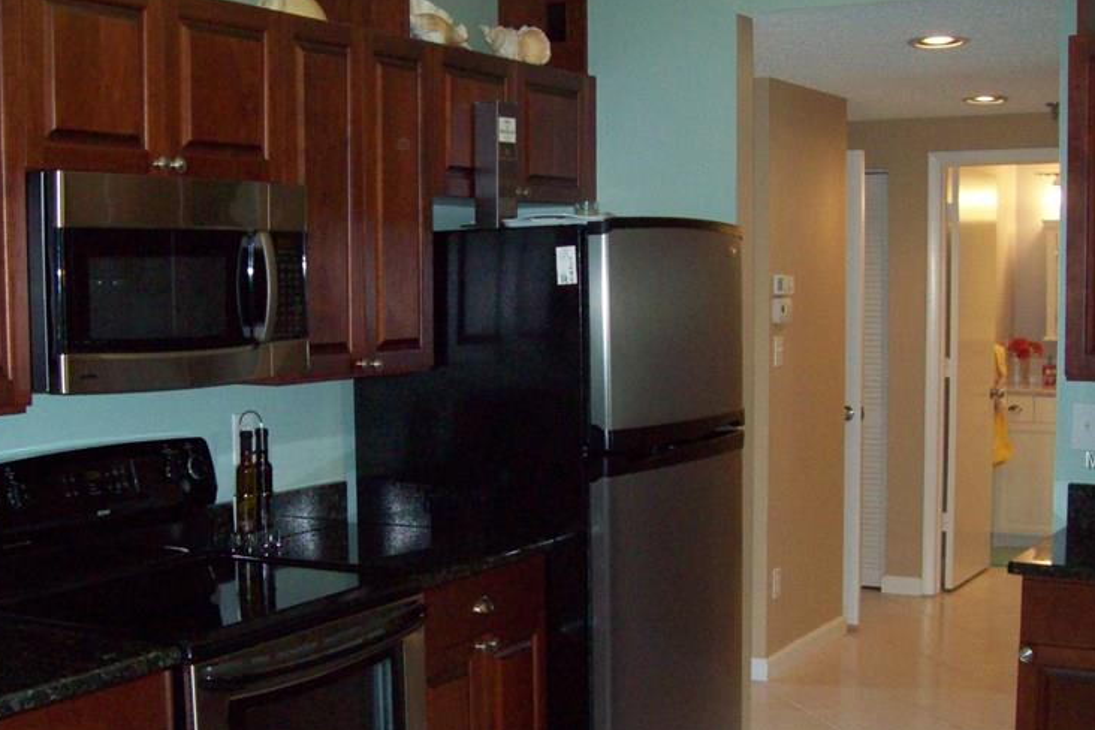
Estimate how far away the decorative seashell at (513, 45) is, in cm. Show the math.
Endpoints: (484, 37), (551, 48)
True size ≈ 19.0 cm
Size in the image = sqrt((551 - 484)^2 + (48 - 37)^2) = 68 px
Focal length ≈ 1590 px
Depth = focal length * true size / size in the image = 1590 * 19.0 / 68 = 444.3 cm
